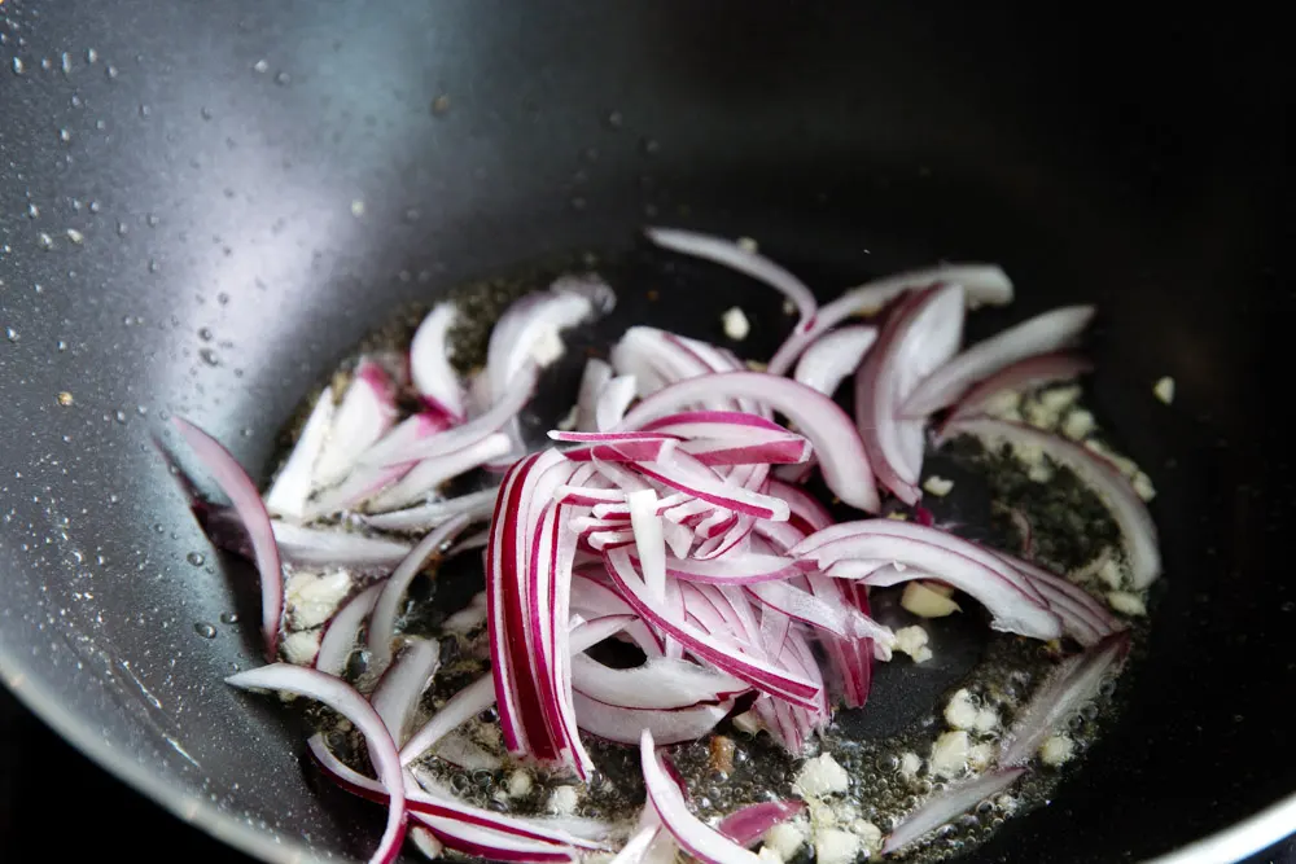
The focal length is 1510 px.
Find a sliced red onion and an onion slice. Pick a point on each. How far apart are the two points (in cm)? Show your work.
Sliced red onion: at (941, 564), depth ≈ 28.3 cm
Onion slice: at (791, 406), depth ≈ 29.7 cm
Gap across the image ≈ 4.0 cm
Depth gap = 29.7 - 28.3 = 1.4 cm
Distance = sqrt(gap across the image^2 + depth gap^2) = sqrt(4.0^2 + 1.4^2) = 4.2 cm
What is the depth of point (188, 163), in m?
0.309
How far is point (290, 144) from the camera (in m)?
0.324
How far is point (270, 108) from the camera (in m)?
0.319
